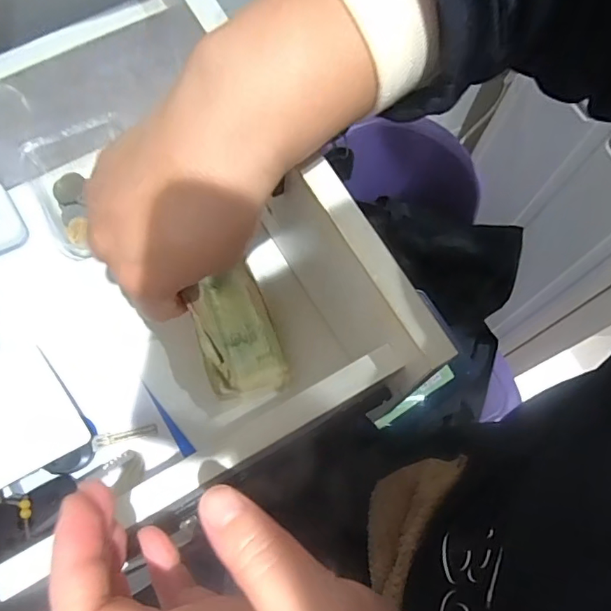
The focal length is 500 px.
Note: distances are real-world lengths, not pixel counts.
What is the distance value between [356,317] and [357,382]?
0.281ft

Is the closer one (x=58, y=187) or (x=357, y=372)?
(x=357, y=372)

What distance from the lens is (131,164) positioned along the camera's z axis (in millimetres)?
227

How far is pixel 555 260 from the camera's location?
697 millimetres

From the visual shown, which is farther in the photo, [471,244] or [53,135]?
[471,244]

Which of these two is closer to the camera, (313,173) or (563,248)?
(313,173)

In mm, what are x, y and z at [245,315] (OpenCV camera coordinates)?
(-39, 10, 322)

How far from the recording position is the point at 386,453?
17.18 inches

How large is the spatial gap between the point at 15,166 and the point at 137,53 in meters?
0.11

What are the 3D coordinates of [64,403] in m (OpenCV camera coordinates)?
(-0.151, 0.064, 0.300)

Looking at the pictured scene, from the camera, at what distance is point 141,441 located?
0.30m

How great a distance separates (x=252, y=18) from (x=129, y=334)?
0.20 meters

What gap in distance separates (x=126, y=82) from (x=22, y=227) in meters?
0.12

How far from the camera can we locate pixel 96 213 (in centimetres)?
24.4

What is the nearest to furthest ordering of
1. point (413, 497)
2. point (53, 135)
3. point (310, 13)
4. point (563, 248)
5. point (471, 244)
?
1. point (310, 13)
2. point (53, 135)
3. point (413, 497)
4. point (471, 244)
5. point (563, 248)

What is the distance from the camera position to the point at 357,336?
1.082ft

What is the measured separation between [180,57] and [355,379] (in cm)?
25.3

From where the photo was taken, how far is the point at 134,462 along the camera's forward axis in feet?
0.97

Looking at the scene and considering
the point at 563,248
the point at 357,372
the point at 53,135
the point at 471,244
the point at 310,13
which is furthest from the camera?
the point at 563,248

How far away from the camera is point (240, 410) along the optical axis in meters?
0.32

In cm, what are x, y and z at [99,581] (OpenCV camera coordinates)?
(-6.2, 8.3, 13.4)

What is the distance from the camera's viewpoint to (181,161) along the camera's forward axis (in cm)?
21.8

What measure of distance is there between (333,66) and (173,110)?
0.07 metres
